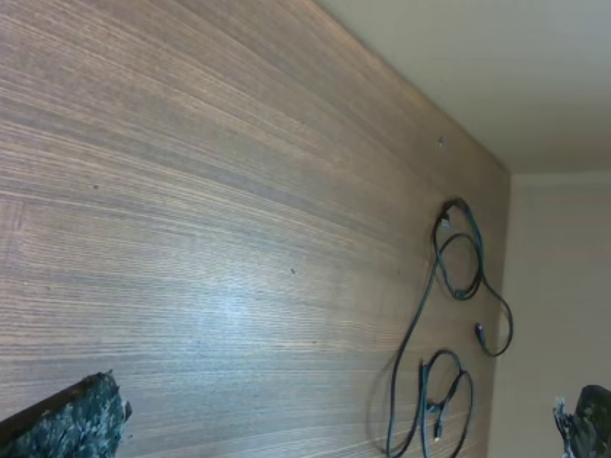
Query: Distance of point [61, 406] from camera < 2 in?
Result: No
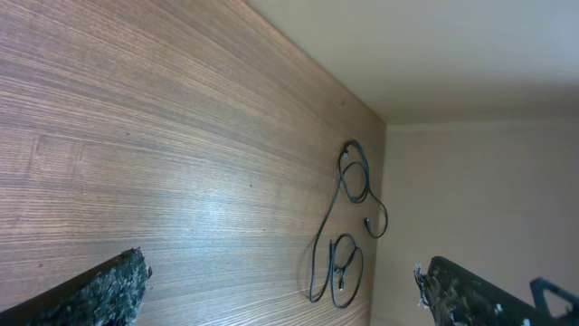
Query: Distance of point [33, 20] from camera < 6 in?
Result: No
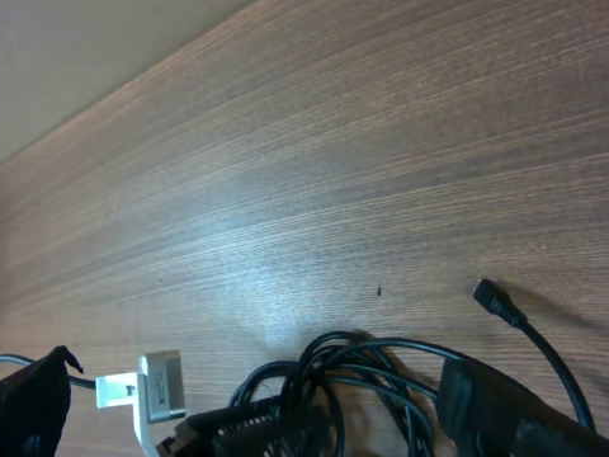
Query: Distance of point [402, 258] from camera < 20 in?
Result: Yes
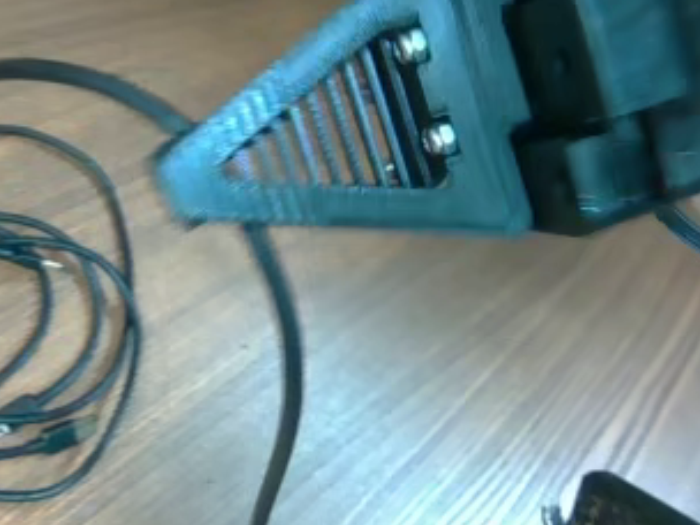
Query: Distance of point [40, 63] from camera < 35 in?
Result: Yes
